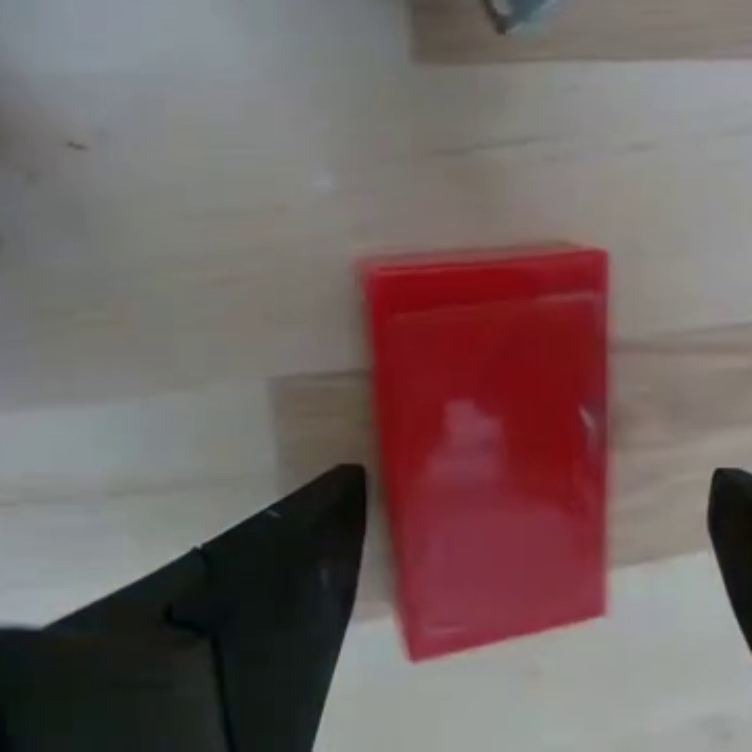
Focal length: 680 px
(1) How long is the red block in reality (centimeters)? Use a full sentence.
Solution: Physically, the red block is about 5.8 centimetres in length.
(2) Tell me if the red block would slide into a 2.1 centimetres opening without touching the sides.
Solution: No.
